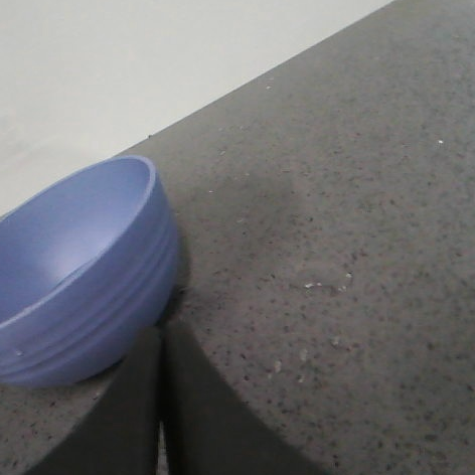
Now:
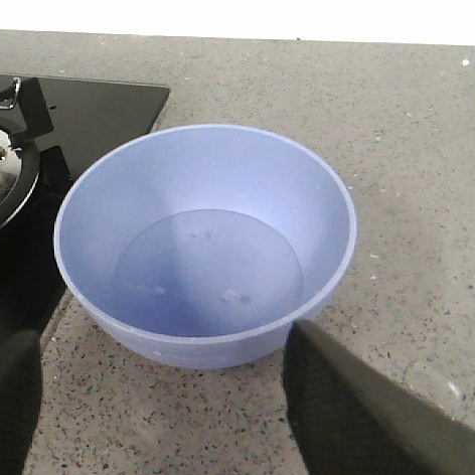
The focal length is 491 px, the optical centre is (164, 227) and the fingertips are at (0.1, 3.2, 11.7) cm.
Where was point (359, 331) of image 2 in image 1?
[244, 275]
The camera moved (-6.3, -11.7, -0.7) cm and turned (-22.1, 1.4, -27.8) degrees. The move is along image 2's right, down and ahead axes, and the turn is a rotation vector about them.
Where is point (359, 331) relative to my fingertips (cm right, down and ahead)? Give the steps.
Same point in image 1: (244, 275)
Lens distortion: small
With the camera's turn undone = (244, 275) rotated by (22.1, -1.4, 27.8) degrees = (248, 120)
Disparity in y = 120 - 331 = -211 px
Pixels from centre = 120 - 227 = -107 px
Depth = (focal length * move down - pixels from centre * move ahead) / disparity = (491 * (-11.7) - (-107) * (-0.7)) / (-211) = (-5744.7 - 74.9) / (-211) = -5819.6 / (-211) = 27.6 cm
Right of the camera = (x - centre x) * depth / focal length = (359 - 164) * 27.6 / 491 = 11.0 cm
Down from the camera = (y - centre y) * depth / focal length = (331 - 227) * 27.6 / 491 = 5.8 cm
Offset = (right, down, depth) - fingertips = (11.0, 5.8, 27.6) - (0.1, 3.2, 11.7) = (10.9, 2.6, 15.9) cm
Between the fingers? no
